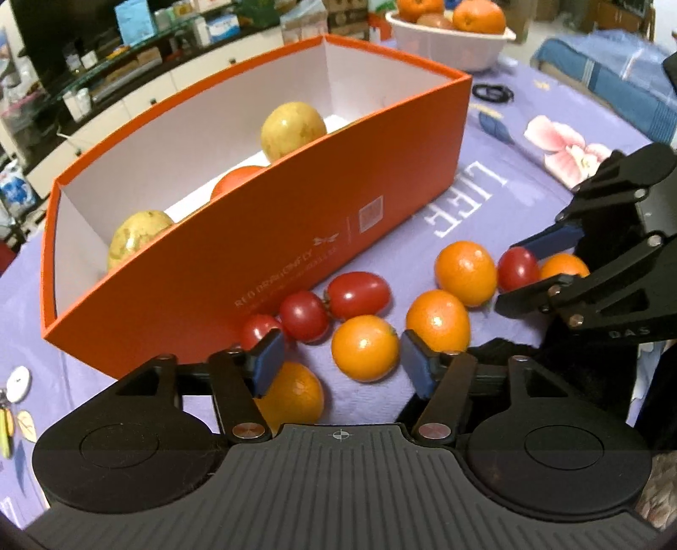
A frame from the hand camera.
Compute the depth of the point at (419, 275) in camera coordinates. 0.212 meters
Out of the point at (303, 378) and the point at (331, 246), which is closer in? the point at (303, 378)
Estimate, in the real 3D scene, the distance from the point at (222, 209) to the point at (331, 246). 0.082 meters
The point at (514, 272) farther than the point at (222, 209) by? 0.056 meters
